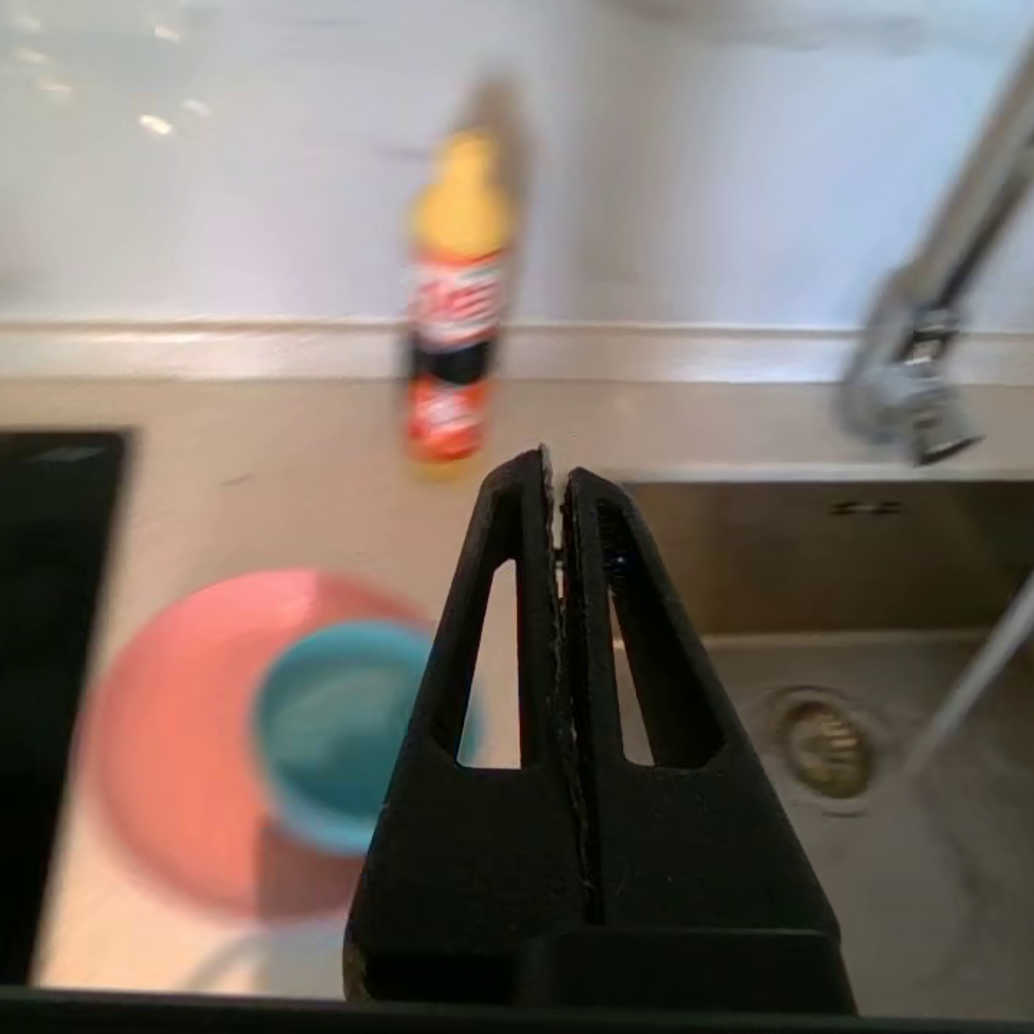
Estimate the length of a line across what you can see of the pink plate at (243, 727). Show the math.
Real size ~ 18.7 cm
Endpoints: (195, 900), (287, 569)
Size in pixels = sqrt((287 - 195)**2 + (900 - 569)**2) = 344 px
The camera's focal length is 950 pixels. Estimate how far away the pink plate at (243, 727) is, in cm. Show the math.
Depth = focal length * real size / size in pixels = 950 * 18.7 / 344 = 51.6 cm
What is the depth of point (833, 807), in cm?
76.5
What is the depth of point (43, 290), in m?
0.641
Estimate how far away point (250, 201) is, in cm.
59.9
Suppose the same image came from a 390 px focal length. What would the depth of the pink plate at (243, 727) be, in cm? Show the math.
Depth = focal length * real size / size in pixels = 390 * 18.7 / 344 = 21.2 cm
